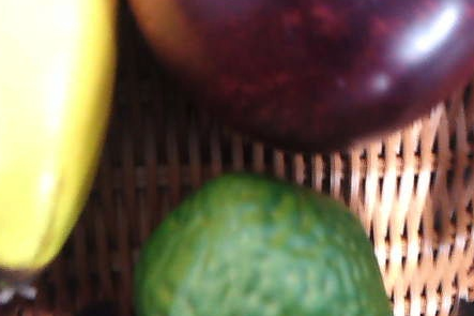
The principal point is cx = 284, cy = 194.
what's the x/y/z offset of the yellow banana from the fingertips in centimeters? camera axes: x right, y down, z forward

-4.7, -4.6, -3.8

